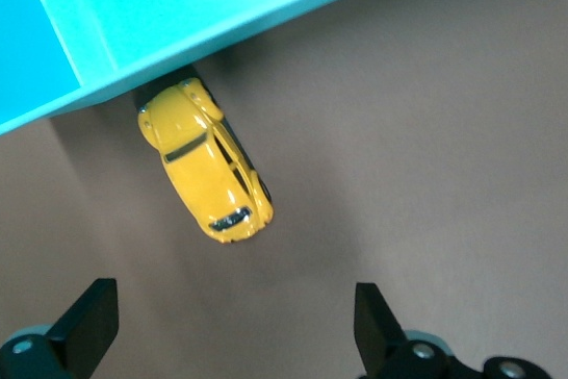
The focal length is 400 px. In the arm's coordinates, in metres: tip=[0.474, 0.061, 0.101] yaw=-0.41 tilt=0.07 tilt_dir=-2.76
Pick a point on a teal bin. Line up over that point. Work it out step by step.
Teal bin: at (63, 2)
Going straight down, the gripper lands at: (252, 233)
Error right in the picture ≈ -0.117 m
Error up in the picture ≈ 0.146 m
Picture right, in the arm's axes = (cos(yaw), sin(yaw)) = (cos(-0.41), sin(-0.41)) = (0.917, -0.399)
Picture up, in the arm's axes = (-sin(yaw), cos(yaw)) = (0.399, 0.917)
Move = error right × picture right + error up × picture up = -0.117 × (0.917, -0.399) + 0.146 × (0.399, 0.917) = (-0.049, 0.181) m
New position = tip + move = (0.474, 0.061) + (-0.049, 0.181) = (0.425, 0.242) m
Length of the move = √((-0.049)² + 0.181²) = 0.188 m
Already lined up (within 0.02 m)? 0.188 ≥ 0.02, so no
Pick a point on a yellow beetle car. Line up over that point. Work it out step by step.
Yellow beetle car: at (211, 173)
Going straight down, the gripper lands at: (252, 233)
Error right in the picture ≈ -0.021 m
Error up in the picture ≈ 0.041 m
Picture right, in the arm's axes = (cos(yaw), sin(yaw)) = (cos(-0.41), sin(-0.41)) = (0.917, -0.399)
Picture up, in the arm's axes = (-sin(yaw), cos(yaw)) = (0.399, 0.917)
Move = error right × picture right + error up × picture up = -0.021 × (0.917, -0.399) + 0.041 × (0.399, 0.917) = (-0.003, 0.046) m
New position = tip + move = (0.474, 0.061) + (-0.003, 0.046) = (0.471, 0.107) m
Length of the move = √((-0.003)² + 0.046²) = 0.046 m
Already lined up (within 0.02 m)? 0.046 ≥ 0.02, so no
